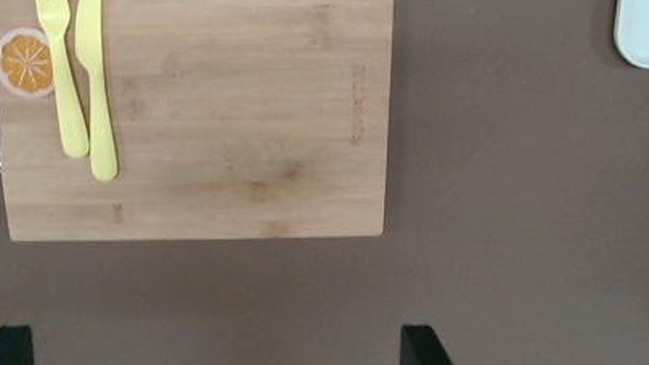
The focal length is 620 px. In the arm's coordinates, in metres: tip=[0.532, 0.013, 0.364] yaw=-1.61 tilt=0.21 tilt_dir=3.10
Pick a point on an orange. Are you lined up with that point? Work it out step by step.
Orange: pixel (21, 49)
Going straight down, the gripper lands at: (244, 49)
Gap right in the picture ≈ -0.179 m
Gap up in the picture ≈ 0.004 m
Picture right, in the arm's axes = (cos(yaw), sin(yaw)) = (cos(-1.61), sin(-1.61)) = (-0.039, -0.999)
Picture up, in the arm's axes = (-sin(yaw), cos(yaw)) = (0.999, -0.039)
Move = gap right × picture right + gap up × picture up = -0.179 × (-0.039, -0.999) + 0.004 × (0.999, -0.039) = (0.011, 0.179) m
Target = tip + move = (0.532, 0.013) + (0.011, 0.179) = (0.543, 0.192) m
Distance to move = √(0.011² + 0.179²) = 0.179 m
Lined up (within 0.02 m)? 0.179 ≥ 0.02, so no
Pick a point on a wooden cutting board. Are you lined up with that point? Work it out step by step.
Wooden cutting board: pixel (249, 68)
Going straight down, the gripper lands at: (244, 49)
Gap right in the picture ≈ 0.005 m
Gap up in the picture ≈ -0.016 m
Picture right, in the arm's axes = (cos(yaw), sin(yaw)) = (cos(-1.61), sin(-1.61)) = (-0.039, -0.999)
Picture up, in the arm's axes = (-sin(yaw), cos(yaw)) = (0.999, -0.039)
Move = gap right × picture right + gap up × picture up = 0.005 × (-0.039, -0.999) + (-0.016) × (0.999, -0.039) = (-0.016, -0.004) m
Target = tip + move = (0.532, 0.013) + (-0.016, -0.004) = (0.516, 0.009) m
Distance to move = √((-0.016)² + (-0.004)²) = 0.016 m
Lined up (within 0.02 m)? 0.016 < 0.02, so yes
